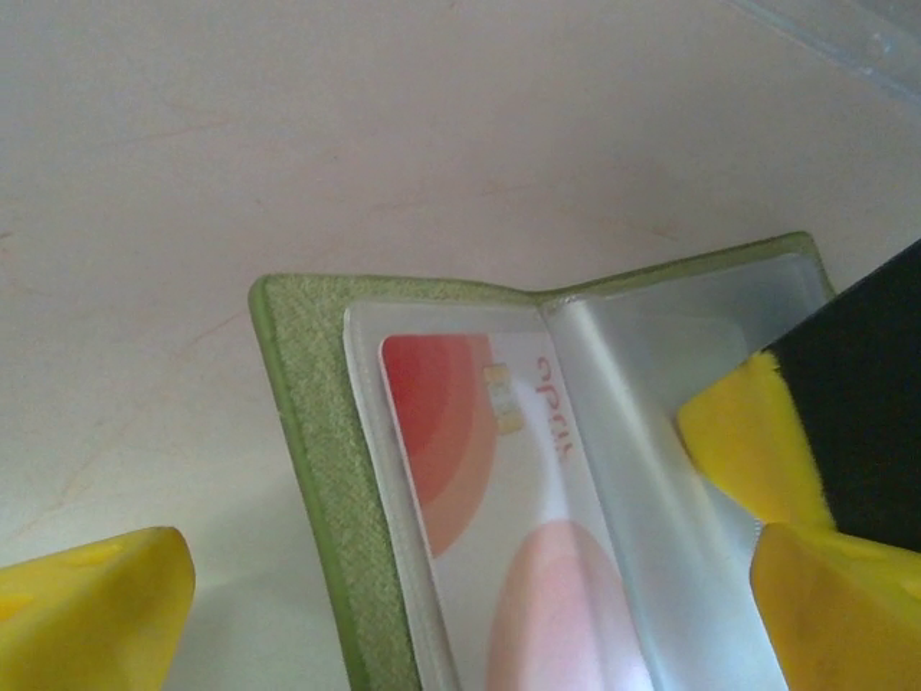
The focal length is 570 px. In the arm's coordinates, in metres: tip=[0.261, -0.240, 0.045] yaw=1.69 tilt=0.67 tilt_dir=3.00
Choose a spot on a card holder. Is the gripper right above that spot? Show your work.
Card holder: at (311, 459)
Going straight down, the gripper lands at: (470, 555)
Error right in the picture ≈ -0.023 m
Error up in the picture ≈ 0.016 m
Picture right, in the arm's axes = (cos(yaw), sin(yaw)) = (cos(1.69), sin(1.69)) = (-0.119, 0.993)
Picture up, in the arm's axes = (-sin(yaw), cos(yaw)) = (-0.993, -0.119)
Move = error right × picture right + error up × picture up = -0.023 × (-0.119, 0.993) + 0.016 × (-0.993, -0.119) = (-0.013, -0.025) m
Goal = tip + move = (0.261, -0.240) + (-0.013, -0.025) = (0.248, -0.265) m
Distance to move = √((-0.013)² + (-0.025)²) = 0.028 m
Lined up (within 0.02 m)? 0.028 ≥ 0.02, so no
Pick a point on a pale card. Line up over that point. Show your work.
Pale card: at (474, 477)
Going straight down, the gripper lands at: (470, 555)
Error right in the picture ≈ -0.002 m
Error up in the picture ≈ 0.013 m
Picture right, in the arm's axes = (cos(yaw), sin(yaw)) = (cos(1.69), sin(1.69)) = (-0.119, 0.993)
Picture up, in the arm's axes = (-sin(yaw), cos(yaw)) = (-0.993, -0.119)
Move = error right × picture right + error up × picture up = -0.002 × (-0.119, 0.993) + 0.013 × (-0.993, -0.119) = (-0.013, -0.004) m
Goal = tip + move = (0.261, -0.240) + (-0.013, -0.004) = (0.248, -0.244) m
Distance to move = √((-0.013)² + (-0.004)²) = 0.014 m
Lined up already (within 0.02 m)? 0.014 < 0.02, so yes
